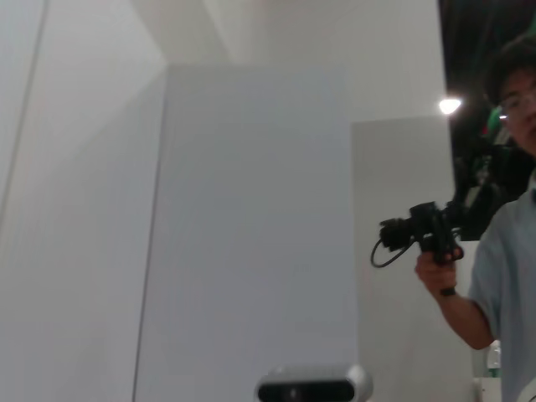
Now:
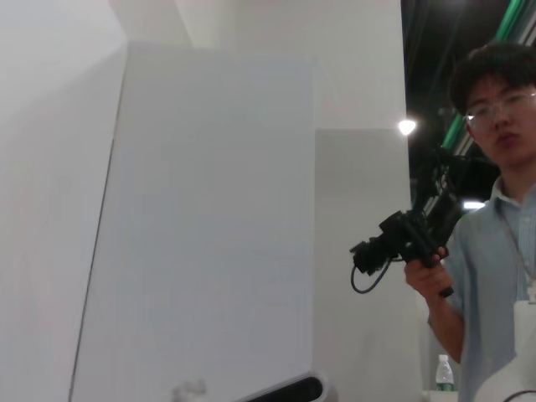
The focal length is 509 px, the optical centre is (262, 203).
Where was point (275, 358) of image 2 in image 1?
[324, 360]
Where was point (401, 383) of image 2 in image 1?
[454, 372]
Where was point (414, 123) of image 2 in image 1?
[457, 101]
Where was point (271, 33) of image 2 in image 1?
[304, 29]
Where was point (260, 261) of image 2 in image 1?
[304, 268]
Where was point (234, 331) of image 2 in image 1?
[282, 336]
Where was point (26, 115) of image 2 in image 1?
[81, 151]
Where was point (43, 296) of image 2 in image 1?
[107, 314]
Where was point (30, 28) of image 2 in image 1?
[79, 72]
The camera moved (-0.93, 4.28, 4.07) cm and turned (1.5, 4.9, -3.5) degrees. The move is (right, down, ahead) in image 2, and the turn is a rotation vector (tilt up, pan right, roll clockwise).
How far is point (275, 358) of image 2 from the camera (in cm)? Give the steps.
Same point in image 1: (324, 360)
Lens distortion: small
With the camera's turn undone = (324, 360) rotated by (-1.5, -4.9, 3.5) degrees = (270, 376)
Parallax in y = 376 - 358 = 18 px
Pixels from centre = 376 - 203 = 173 px
Depth = (focal length · move down - pixels from centre · move ahead) / parallax = (509 · 4.28 - 173 · 4.07) / 18 = (2178.52 - 704.11) / 18 = 1474.41 / 18 = 81.9 cm
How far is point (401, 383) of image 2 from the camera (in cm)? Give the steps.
Same point in image 1: (454, 372)
Lens distortion: small
With the camera's turn undone = (454, 372) rotated by (-1.5, -4.9, 3.5) degrees = (397, 392)
Parallax in y = 392 - 383 = 9 px, too small to triangulate
Depth ≈ 171.0 cm
